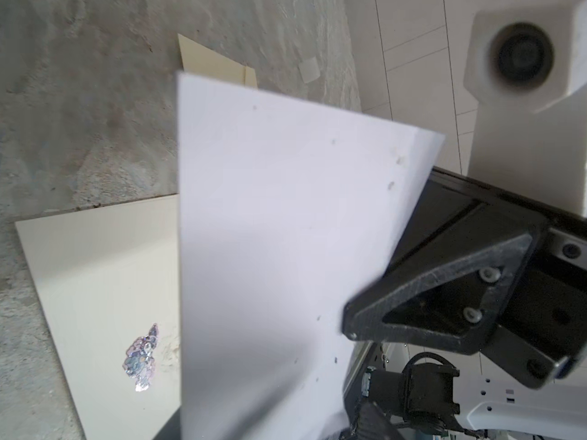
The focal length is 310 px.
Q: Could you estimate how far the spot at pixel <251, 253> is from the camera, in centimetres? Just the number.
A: 6.6
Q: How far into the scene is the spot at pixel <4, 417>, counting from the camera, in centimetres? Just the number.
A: 14.0
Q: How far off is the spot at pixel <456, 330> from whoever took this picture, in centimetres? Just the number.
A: 14.0
